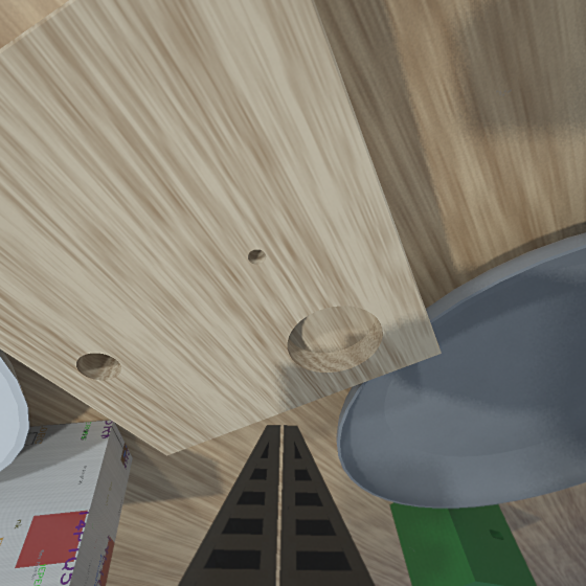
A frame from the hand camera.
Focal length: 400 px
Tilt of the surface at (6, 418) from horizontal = 50°
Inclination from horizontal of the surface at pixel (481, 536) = 90°
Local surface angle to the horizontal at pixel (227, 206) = 0°
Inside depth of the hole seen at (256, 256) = 0.6 centimeters
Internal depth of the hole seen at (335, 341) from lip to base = 0.8 centimeters
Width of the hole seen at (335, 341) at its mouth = 2.9 centimeters
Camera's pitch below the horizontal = 49°
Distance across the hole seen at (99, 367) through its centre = 1.2 centimeters
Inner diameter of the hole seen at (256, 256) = 0.4 centimeters
